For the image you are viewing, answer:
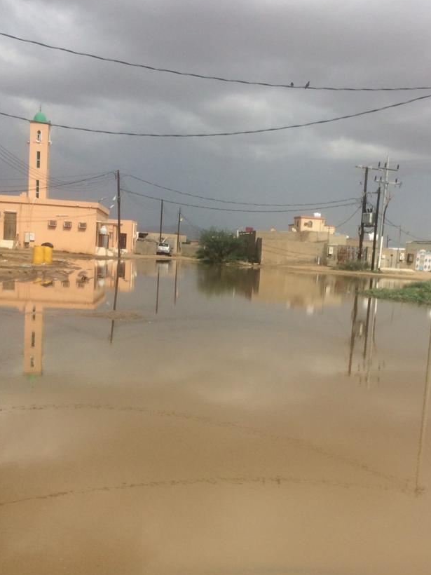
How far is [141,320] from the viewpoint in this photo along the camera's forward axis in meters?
17.5

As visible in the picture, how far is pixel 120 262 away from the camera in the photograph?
57062mm

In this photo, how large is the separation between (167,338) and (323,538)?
996 centimetres

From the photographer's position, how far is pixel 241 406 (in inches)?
340

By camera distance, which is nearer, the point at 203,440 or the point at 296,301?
the point at 203,440

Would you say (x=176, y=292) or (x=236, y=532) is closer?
(x=236, y=532)

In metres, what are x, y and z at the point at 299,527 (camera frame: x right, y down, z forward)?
(0.62, 1.78, 4.94)

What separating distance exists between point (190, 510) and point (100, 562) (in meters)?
1.02

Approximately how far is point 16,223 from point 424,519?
60.8m

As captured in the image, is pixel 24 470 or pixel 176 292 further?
pixel 176 292

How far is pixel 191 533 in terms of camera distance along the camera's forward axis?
4.76 metres

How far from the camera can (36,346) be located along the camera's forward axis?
39.9 feet

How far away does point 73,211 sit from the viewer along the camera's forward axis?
63.0m

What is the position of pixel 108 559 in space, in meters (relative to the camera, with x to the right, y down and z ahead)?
(-0.69, 1.75, 4.33)

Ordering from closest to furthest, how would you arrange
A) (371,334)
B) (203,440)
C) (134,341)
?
1. (203,440)
2. (134,341)
3. (371,334)

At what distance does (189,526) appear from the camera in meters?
4.86

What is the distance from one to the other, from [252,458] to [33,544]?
102 inches

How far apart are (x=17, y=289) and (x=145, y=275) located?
1637cm

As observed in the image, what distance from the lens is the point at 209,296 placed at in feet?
89.7

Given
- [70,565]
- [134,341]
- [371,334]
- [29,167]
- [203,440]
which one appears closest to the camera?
[70,565]

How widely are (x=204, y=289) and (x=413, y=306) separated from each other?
9.55 m

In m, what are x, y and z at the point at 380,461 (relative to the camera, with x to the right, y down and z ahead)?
(1.65, 1.73, 6.65)

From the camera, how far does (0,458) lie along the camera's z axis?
6132 millimetres
